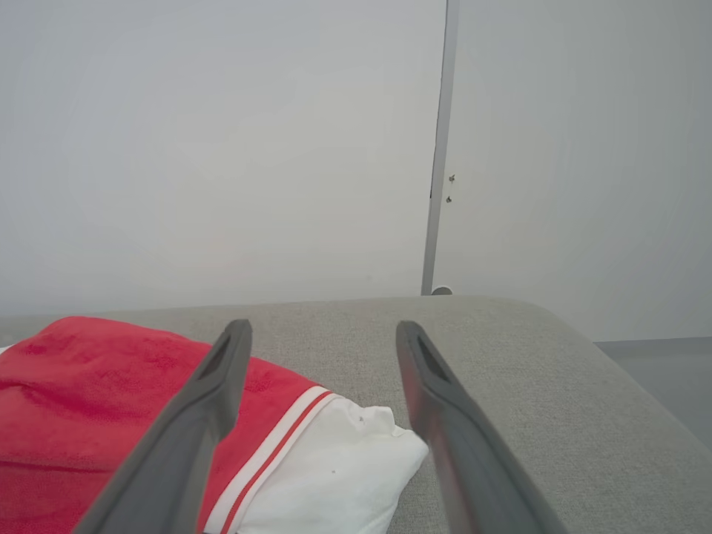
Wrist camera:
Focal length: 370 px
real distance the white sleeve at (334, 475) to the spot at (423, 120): 521 mm.
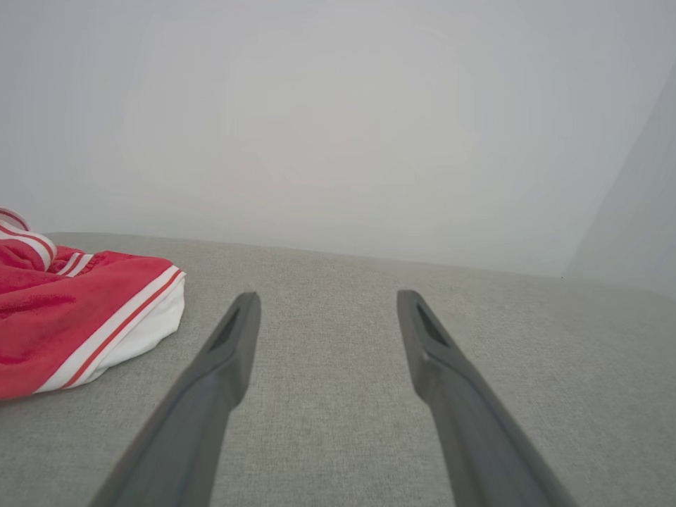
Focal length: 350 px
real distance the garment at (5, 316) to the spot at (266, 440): 173 mm.
